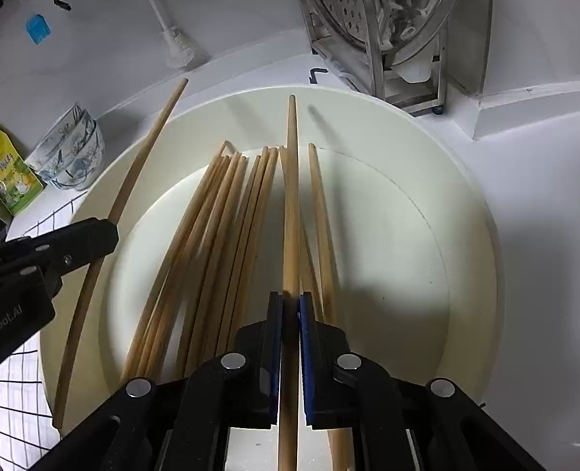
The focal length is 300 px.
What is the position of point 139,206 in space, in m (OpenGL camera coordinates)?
(-0.136, 0.026, -0.246)

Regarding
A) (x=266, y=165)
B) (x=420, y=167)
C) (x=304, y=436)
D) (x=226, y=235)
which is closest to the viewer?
(x=304, y=436)

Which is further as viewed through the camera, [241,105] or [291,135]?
[241,105]

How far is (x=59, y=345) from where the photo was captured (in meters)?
0.154

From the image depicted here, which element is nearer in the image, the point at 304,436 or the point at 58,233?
the point at 58,233

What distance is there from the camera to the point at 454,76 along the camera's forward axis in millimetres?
228

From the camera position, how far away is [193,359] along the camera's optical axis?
0.165 meters

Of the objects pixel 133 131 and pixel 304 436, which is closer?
pixel 304 436

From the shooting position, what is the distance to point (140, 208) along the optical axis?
9.74 inches

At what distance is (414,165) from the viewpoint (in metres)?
0.173

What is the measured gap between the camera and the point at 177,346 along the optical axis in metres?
0.180

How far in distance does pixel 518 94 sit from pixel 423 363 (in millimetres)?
262

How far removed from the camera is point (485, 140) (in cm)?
23.1

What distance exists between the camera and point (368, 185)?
0.682 feet

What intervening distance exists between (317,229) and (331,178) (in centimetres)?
4.6

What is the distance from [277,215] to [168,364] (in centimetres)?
13.0

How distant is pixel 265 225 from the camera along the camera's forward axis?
0.212m

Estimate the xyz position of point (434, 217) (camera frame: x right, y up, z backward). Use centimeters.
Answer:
(9.0, 1.1, -17.1)

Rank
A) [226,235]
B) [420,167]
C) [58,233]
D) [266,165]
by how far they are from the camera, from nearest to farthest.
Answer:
1. [58,233]
2. [420,167]
3. [226,235]
4. [266,165]

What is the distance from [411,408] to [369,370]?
0.016 m

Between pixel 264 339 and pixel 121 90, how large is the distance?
457mm

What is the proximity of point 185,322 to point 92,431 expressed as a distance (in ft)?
0.445

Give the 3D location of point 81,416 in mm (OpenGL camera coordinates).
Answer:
(-136, -118, -133)
